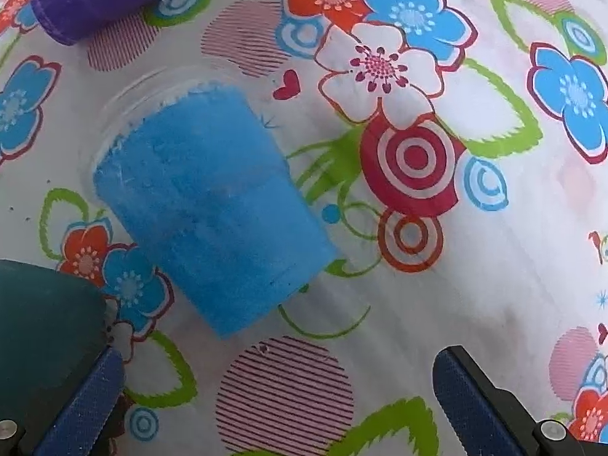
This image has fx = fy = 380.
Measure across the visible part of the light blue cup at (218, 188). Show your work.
Physical size ≈ 5.5 cm
Opposite edges: (134, 239), (280, 152)
Size in the image = sqrt((280 - 134)^2 + (239 - 152)^2) = 170 px
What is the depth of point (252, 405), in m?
0.15
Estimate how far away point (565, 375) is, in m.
0.13
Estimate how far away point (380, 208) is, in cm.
16.3
